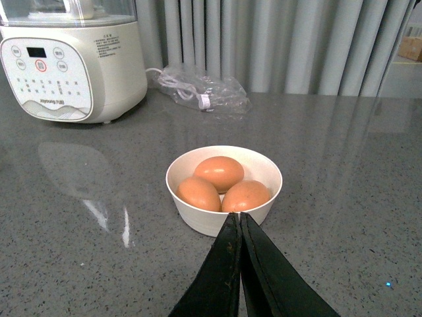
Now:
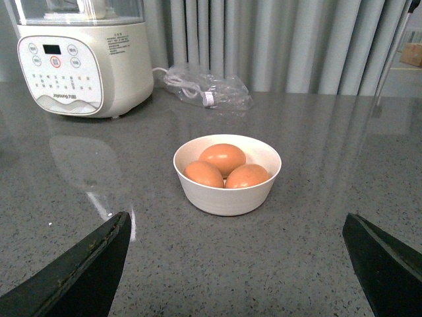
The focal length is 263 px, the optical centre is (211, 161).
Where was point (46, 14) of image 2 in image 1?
[30, 14]
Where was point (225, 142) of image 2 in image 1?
[222, 154]
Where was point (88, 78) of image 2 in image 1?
[76, 82]
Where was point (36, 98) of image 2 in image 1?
[22, 104]
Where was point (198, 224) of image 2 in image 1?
[193, 248]
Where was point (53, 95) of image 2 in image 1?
[39, 100]
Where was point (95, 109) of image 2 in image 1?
[85, 115]
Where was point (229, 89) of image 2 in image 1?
[226, 91]
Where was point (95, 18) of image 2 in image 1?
[83, 18]
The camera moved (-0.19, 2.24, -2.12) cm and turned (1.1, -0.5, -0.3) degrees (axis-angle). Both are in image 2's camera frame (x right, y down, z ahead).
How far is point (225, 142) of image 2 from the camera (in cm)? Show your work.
Match in image 1: (222, 154)
Lens distortion: small
Without the rotation = (222, 154) rotated by (-1.1, 0.5, 0.3) degrees = (224, 159)
Parallax in y = 159 − 142 = 17 px
Pixels from centre = 159 − 161 = -2 px
Depth = (focal length × move down − pixels from centre × move ahead) ÷ parallax = (263 × 2.24 − (-2) × (-2.12)) ÷ 17 = (589.12 − 4.24) ÷ 17 = 584.88 ÷ 17 = 34.4 cm
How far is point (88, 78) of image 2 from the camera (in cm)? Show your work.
Match in image 1: (76, 82)
Lens distortion: small
Without the rotation = (76, 82) rotated by (-1.1, 0.5, 0.3) degrees = (80, 87)
Parallax in y = 87 − 78 = 9 px, too small to triangulate
Estimated depth ≈ 43.3 cm
